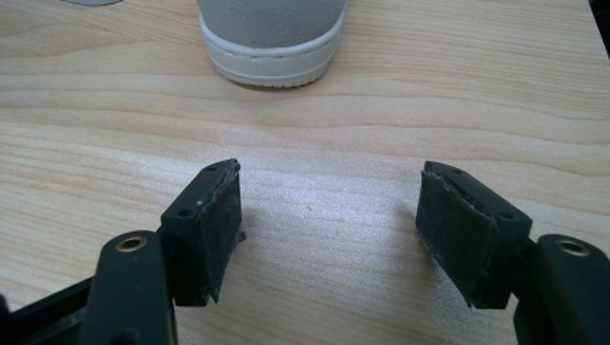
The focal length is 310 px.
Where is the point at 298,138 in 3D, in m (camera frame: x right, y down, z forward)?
(-0.002, -0.013, 0.123)

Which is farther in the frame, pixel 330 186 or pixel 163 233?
pixel 330 186

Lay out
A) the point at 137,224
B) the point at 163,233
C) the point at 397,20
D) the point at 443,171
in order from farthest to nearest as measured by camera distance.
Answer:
the point at 397,20 > the point at 137,224 > the point at 443,171 > the point at 163,233

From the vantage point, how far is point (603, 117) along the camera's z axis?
5.13 inches

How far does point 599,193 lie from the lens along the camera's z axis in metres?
0.11

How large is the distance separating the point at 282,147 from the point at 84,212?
0.07 meters

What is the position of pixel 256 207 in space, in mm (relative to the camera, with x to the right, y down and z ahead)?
(-17, 12, 109)

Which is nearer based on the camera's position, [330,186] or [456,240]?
[456,240]

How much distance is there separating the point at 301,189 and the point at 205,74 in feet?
0.23

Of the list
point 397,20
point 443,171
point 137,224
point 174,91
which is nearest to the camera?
point 443,171

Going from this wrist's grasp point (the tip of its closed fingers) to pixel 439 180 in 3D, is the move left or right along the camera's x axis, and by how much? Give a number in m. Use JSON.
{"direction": "right", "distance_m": 0.026}

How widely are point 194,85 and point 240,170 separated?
4.9 centimetres

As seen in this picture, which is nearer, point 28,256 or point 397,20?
point 28,256

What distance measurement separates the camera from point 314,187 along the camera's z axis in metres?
0.11

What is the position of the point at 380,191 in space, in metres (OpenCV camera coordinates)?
(0.027, 0.007, 0.112)

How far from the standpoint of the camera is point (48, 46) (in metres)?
0.15

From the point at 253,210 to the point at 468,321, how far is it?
75 mm

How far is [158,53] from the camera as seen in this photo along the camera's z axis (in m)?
0.15

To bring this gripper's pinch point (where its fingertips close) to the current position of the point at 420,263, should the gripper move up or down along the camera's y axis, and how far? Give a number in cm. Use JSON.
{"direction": "down", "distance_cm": 2.3}

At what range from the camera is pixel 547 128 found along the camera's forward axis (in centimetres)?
12.7

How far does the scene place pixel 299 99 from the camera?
13.3 cm

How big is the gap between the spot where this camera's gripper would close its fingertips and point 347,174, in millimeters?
10

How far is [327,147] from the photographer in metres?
0.12

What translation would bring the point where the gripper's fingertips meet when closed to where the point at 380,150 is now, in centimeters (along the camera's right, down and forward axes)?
(2.1, -1.5, 0.9)

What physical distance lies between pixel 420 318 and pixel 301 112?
8.5 centimetres

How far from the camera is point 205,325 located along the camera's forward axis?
0.09 meters
